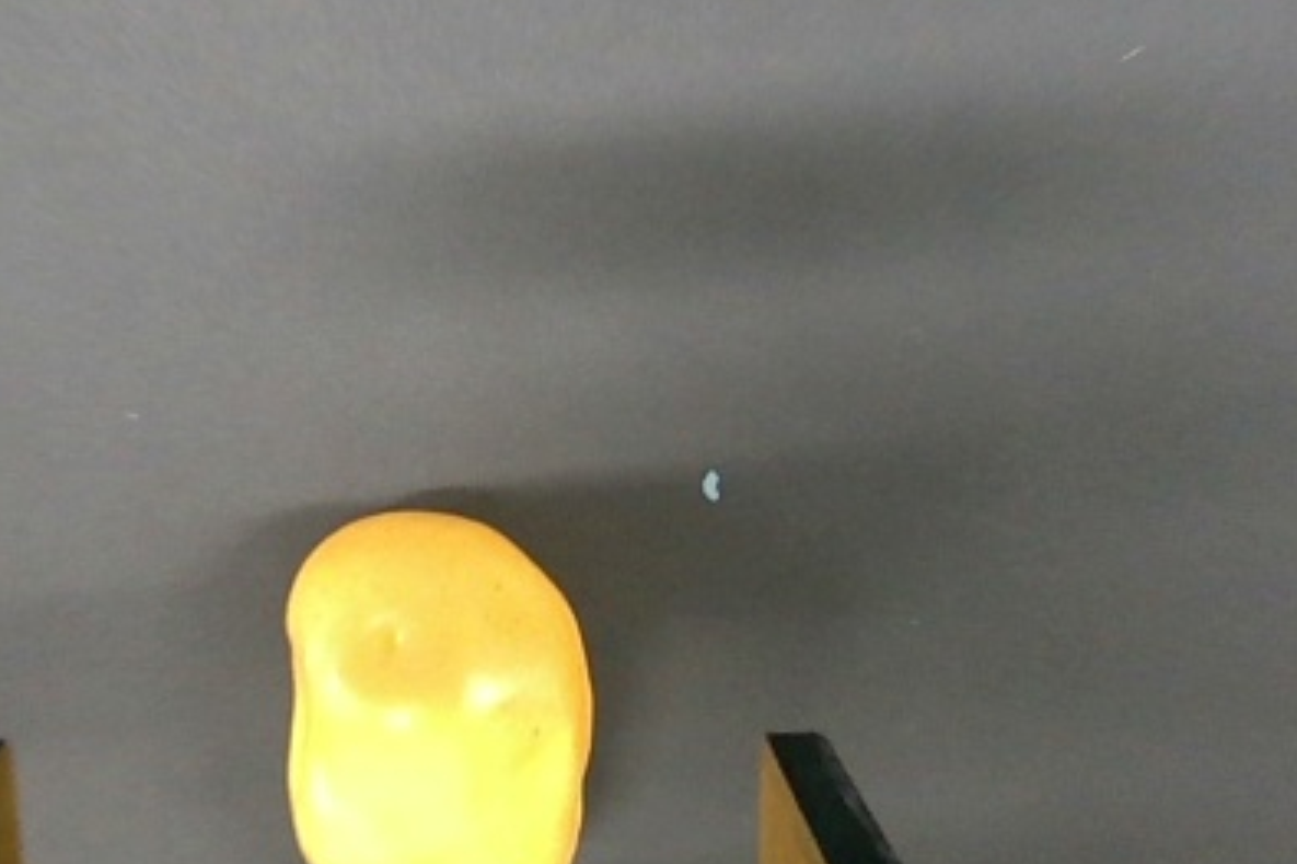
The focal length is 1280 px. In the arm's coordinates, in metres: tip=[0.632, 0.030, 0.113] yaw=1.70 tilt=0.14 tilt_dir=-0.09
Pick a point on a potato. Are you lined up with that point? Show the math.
Potato: pixel (435, 727)
Going straight down, the gripper lands at: (431, 572)
Gap right in the picture ≈ 0.001 m
Gap up in the picture ≈ -0.025 m
Picture right, in the arm's axes = (cos(yaw), sin(yaw)) = (cos(1.70), sin(1.70)) = (-0.129, 0.992)
Picture up, in the arm's axes = (-sin(yaw), cos(yaw)) = (-0.992, -0.129)
Move = gap right × picture right + gap up × picture up = 0.001 × (-0.129, 0.992) + (-0.025) × (-0.992, -0.129) = (0.025, 0.004) m
Target = tip + move = (0.632, 0.030) + (0.025, 0.004) = (0.657, 0.034) m
Distance to move = √(0.025² + 0.004²) = 0.025 m
Lined up (within 0.02 m)? 0.025 ≥ 0.02, so no
